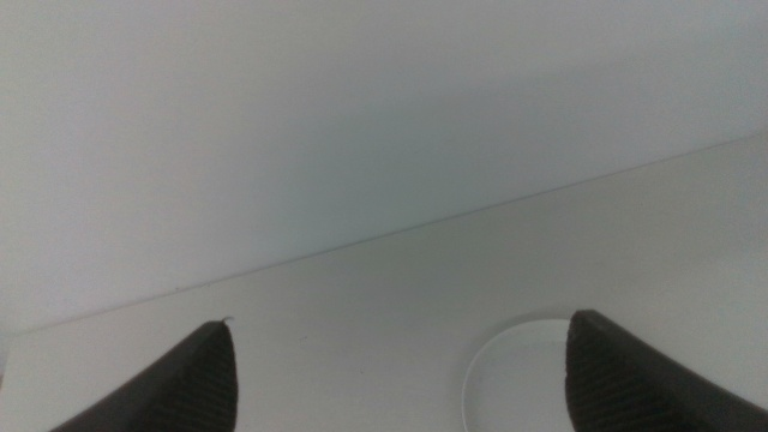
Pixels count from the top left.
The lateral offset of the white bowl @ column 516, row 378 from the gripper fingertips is 11.8 cm right.
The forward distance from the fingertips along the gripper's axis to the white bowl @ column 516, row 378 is 30.8 cm.
